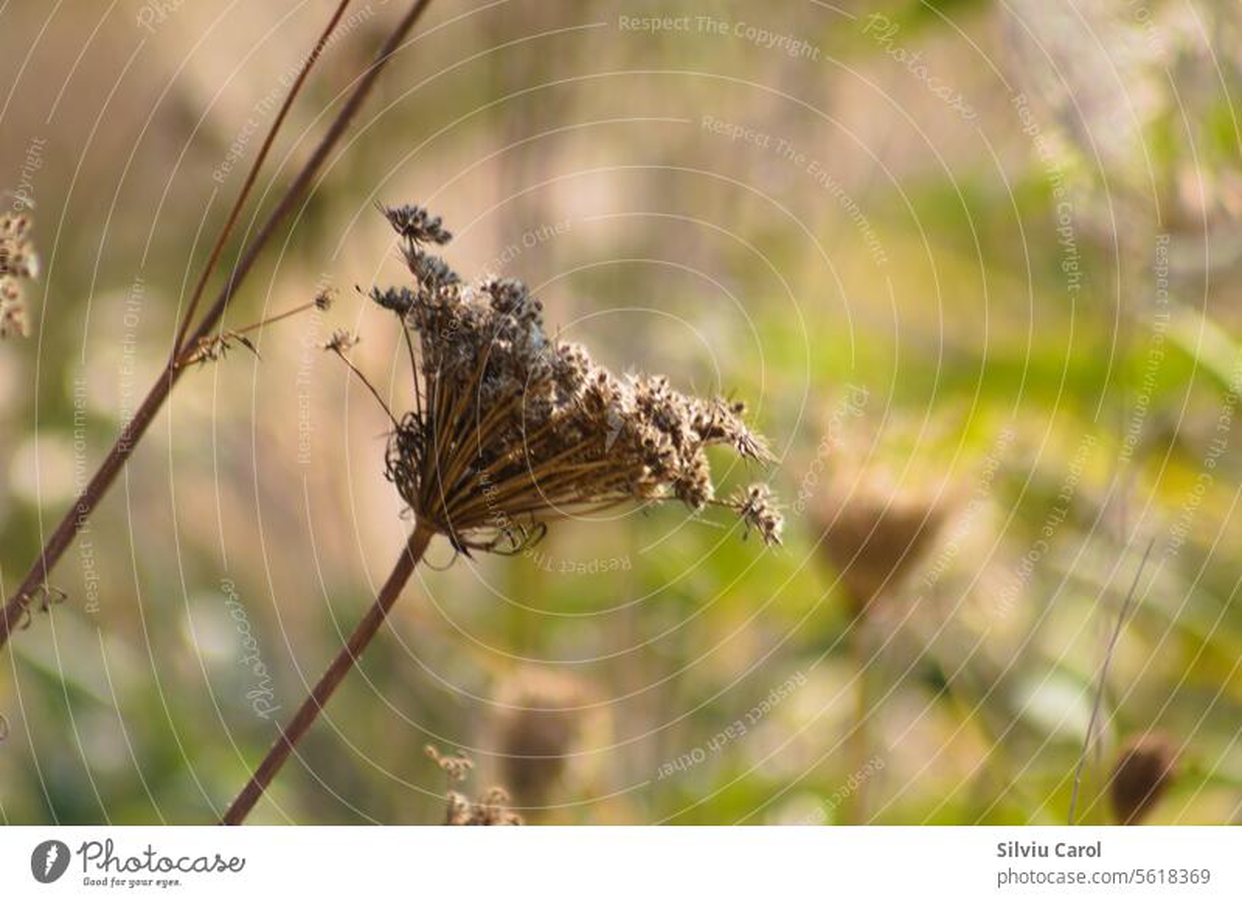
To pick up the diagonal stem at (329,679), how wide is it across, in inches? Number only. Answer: 0.1
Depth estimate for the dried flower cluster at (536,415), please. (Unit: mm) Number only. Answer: 263
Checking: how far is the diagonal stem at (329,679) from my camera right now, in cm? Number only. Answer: 26.1
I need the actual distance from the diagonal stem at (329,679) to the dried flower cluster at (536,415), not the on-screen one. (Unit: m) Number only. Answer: 0.042
